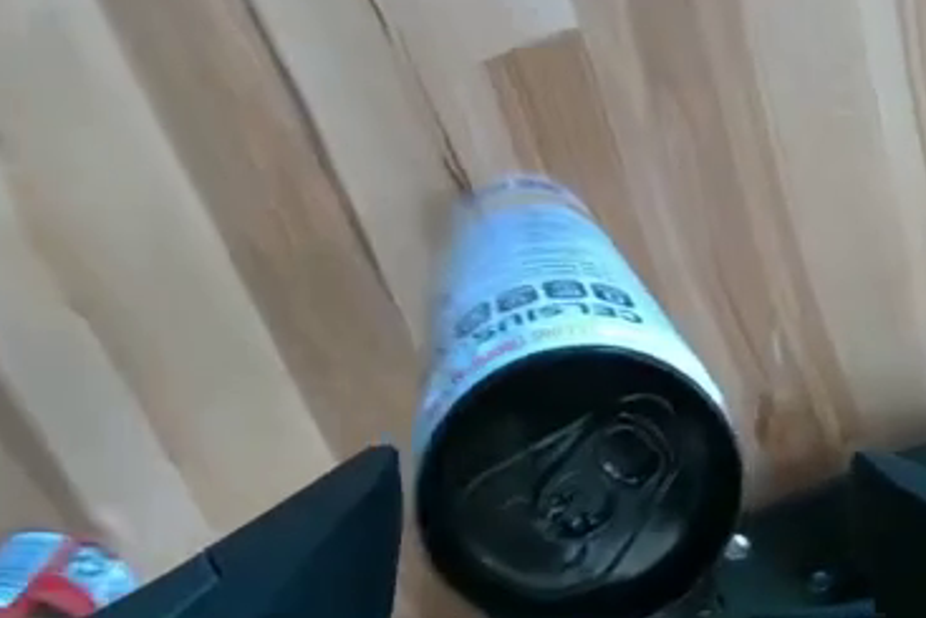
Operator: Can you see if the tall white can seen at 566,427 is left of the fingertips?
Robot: yes
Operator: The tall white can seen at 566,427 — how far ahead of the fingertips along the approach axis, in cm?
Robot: approximately 2.4 centimeters
